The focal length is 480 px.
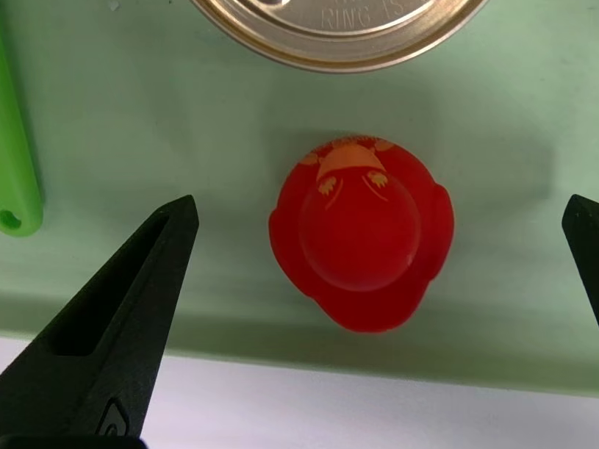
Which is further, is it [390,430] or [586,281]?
[390,430]

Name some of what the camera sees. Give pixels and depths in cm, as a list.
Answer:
- red duck [363,232]: 9.4 cm

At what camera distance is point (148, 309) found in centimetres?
9.1

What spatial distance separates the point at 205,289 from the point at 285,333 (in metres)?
0.028

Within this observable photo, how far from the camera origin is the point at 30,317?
15.1 centimetres

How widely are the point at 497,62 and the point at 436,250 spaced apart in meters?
0.049

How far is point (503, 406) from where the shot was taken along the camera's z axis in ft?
0.522

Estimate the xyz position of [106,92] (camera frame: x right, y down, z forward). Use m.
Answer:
(-0.049, -0.034, 0.126)

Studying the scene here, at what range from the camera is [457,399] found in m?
0.159

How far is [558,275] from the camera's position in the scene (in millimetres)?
136

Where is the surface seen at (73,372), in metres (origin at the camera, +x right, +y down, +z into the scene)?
(-0.033, 0.022, 0.071)

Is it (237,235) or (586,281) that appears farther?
(237,235)

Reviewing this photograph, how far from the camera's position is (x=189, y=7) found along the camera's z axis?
0.381 feet

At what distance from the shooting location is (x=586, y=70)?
0.113 meters

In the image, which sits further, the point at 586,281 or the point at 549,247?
the point at 549,247

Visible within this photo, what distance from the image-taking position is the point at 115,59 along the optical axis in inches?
4.82

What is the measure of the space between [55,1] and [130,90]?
0.99 inches

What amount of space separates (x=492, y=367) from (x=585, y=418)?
4.5 centimetres
